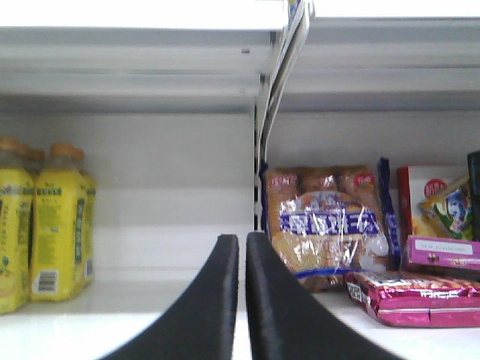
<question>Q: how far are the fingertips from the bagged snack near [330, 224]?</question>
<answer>I'd put it at 43.6cm.</answer>
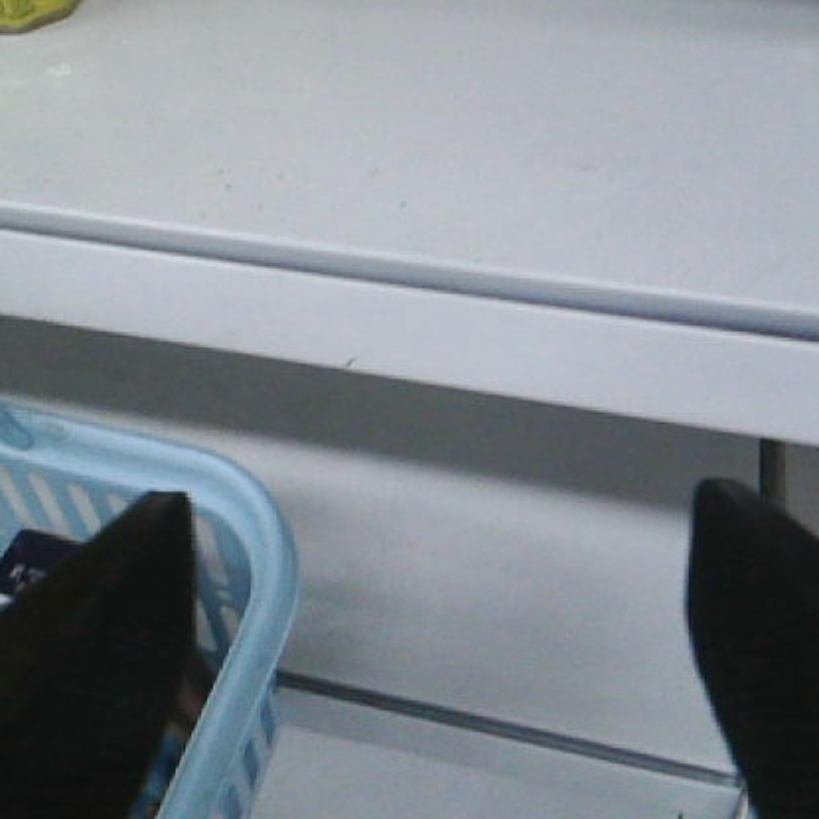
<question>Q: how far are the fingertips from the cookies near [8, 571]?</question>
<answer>I'd put it at 27.8cm.</answer>
